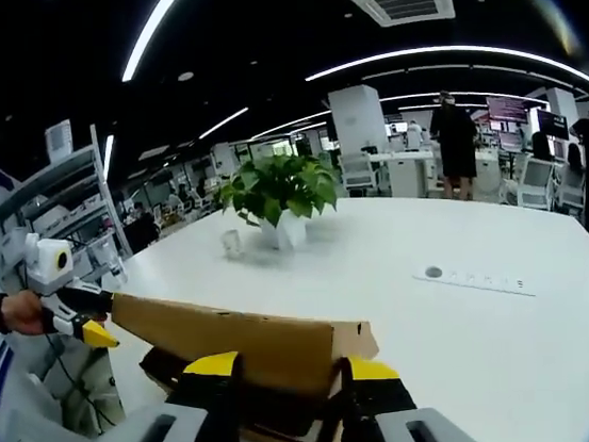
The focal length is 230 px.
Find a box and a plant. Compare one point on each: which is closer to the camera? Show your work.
Box: pixel (291, 355), depth ≈ 10.5 cm
Plant: pixel (270, 185), depth ≈ 60.4 cm
Depths: 10.5 < 60.4
Answer: box
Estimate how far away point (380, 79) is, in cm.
398.2
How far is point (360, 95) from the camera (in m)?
4.25
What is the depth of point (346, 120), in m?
4.71
